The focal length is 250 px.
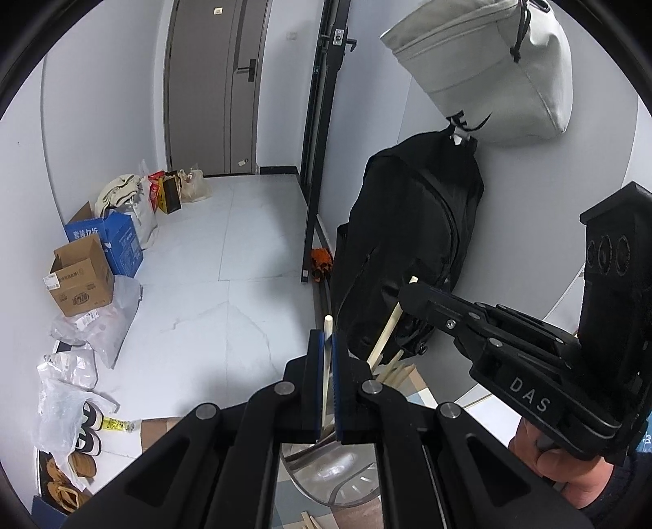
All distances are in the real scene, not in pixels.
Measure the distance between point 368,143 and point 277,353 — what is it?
771 millimetres

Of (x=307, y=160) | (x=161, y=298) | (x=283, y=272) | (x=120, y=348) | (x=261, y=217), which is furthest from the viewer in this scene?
(x=307, y=160)

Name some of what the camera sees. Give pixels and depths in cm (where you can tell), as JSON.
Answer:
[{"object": "black backpack", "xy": [412, 252], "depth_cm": 32.9}, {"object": "shiny metal holder", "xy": [338, 476]}, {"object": "grey bag", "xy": [489, 69]}, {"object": "grey door", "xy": [216, 86], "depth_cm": 144.7}, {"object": "slanted chopstick", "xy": [385, 334]}, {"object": "pale wooden chopstick", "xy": [327, 326]}]

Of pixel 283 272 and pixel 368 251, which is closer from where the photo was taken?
pixel 368 251

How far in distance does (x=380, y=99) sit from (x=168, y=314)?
108.0 centimetres

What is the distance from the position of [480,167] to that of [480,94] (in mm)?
167

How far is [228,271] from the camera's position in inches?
43.36

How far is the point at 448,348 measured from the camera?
440 mm

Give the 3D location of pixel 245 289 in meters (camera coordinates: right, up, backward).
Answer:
(-0.342, -0.048, -1.035)

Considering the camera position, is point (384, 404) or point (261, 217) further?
point (261, 217)

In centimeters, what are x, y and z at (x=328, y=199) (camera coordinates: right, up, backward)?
(1.4, 39.1, -121.4)

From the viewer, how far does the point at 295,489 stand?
0.225m

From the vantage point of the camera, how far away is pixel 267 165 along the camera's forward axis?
2073mm

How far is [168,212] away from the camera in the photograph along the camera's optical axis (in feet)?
4.656

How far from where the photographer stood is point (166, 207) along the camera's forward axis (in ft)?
4.574

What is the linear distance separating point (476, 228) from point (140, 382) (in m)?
1.012

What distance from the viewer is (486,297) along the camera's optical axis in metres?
0.341

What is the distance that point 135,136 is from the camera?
46.98 inches
